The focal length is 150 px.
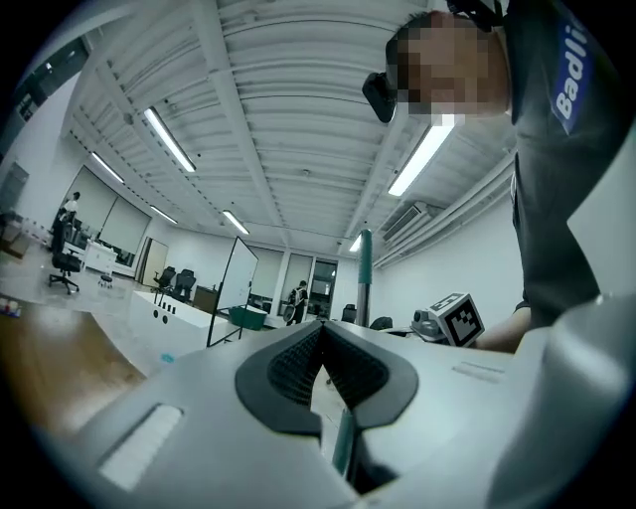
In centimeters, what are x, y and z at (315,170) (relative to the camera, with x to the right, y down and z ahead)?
(-7.4, -113.1, 204.6)

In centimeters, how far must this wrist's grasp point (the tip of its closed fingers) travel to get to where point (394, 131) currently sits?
172.2

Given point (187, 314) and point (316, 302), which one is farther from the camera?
point (316, 302)

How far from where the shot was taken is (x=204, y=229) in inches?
167.31

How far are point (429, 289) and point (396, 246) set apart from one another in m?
1.30

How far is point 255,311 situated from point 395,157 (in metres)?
4.35

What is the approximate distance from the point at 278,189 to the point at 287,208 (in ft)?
1.95

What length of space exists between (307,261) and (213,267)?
3023 mm

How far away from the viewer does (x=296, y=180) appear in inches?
90.16

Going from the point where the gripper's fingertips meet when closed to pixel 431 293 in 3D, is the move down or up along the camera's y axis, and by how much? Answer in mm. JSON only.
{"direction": "down", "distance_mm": 864}

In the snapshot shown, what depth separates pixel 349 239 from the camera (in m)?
3.55

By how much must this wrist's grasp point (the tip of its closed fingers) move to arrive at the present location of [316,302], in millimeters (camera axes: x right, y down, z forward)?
(-128, 1558, 4140)

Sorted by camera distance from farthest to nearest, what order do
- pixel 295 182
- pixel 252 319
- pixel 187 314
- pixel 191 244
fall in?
pixel 191 244, pixel 252 319, pixel 295 182, pixel 187 314

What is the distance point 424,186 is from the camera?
1.85m

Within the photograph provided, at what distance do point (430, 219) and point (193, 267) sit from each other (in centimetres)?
643.7

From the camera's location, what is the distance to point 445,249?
238.6 centimetres

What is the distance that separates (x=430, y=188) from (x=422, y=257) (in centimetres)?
173.7

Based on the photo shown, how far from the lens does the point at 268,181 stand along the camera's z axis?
2391mm

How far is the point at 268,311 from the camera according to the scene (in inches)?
169.06

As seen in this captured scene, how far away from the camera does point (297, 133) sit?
151.7cm

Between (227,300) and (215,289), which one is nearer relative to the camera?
(227,300)

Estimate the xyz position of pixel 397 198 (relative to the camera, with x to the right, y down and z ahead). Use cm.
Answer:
(126.7, -81.4, 223.7)

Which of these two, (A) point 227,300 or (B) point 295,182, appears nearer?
(A) point 227,300

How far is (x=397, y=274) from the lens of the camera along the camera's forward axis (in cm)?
386.4

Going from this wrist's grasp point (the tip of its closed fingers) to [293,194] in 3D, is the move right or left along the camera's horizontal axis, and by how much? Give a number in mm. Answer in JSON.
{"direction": "left", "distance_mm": 503}

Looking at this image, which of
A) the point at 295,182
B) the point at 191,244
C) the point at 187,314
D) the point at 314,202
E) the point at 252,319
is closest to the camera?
the point at 187,314

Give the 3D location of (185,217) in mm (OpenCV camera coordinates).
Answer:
(-4369, -994, 3834)
